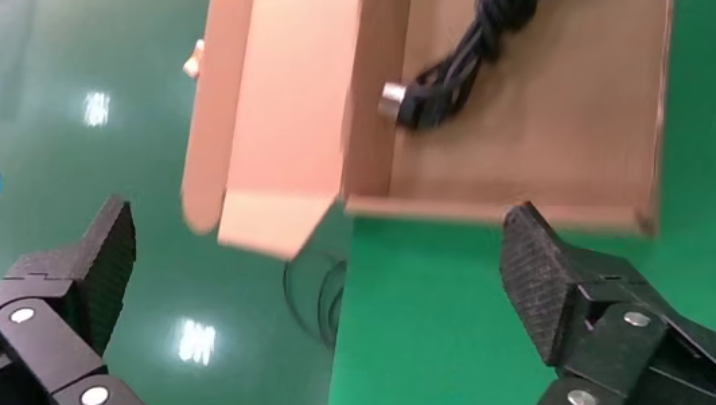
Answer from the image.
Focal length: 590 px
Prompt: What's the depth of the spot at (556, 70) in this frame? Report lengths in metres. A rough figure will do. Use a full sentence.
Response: The camera is separated from the spot at (556, 70) by 0.38 metres.

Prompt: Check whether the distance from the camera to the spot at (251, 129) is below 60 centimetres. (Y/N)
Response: Y

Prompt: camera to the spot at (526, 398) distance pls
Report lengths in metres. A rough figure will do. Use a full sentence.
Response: The spot at (526, 398) sits 0.37 metres from the camera.

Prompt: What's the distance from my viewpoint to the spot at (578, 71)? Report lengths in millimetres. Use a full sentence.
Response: Looking through the camera, the spot at (578, 71) is about 373 millimetres away.

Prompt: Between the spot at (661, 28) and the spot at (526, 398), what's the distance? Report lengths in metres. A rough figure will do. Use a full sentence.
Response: Measured in 3D, the distance from the spot at (661, 28) to the spot at (526, 398) is 0.23 metres.

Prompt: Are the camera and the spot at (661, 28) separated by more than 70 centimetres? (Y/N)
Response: N

